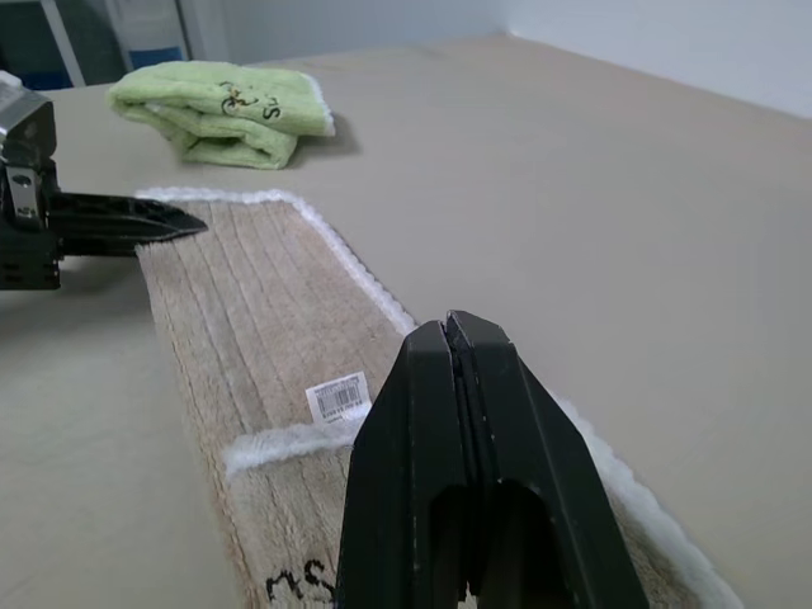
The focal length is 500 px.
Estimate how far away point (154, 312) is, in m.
0.251
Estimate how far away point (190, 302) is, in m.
0.254
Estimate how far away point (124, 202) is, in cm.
26.9
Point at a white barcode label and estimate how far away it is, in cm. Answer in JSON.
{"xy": [343, 399], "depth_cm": 20.5}
